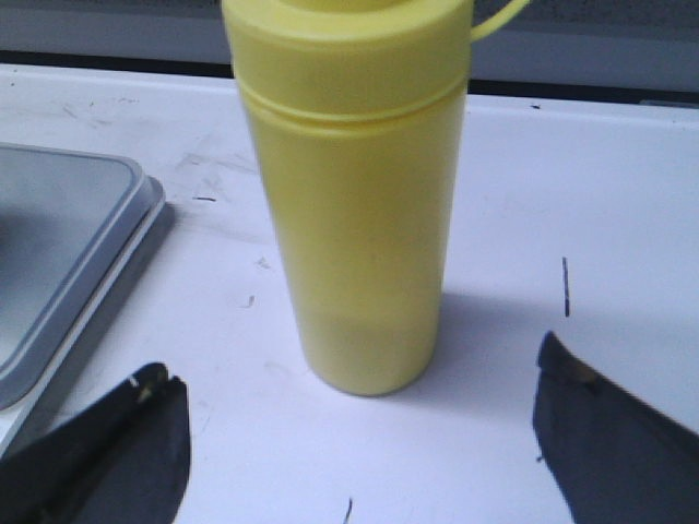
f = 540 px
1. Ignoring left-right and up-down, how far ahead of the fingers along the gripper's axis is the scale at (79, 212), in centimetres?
~16.2 cm
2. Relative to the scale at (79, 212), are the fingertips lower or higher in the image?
lower
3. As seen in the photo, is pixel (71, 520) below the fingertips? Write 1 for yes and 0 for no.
1
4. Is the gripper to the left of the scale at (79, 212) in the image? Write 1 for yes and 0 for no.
0
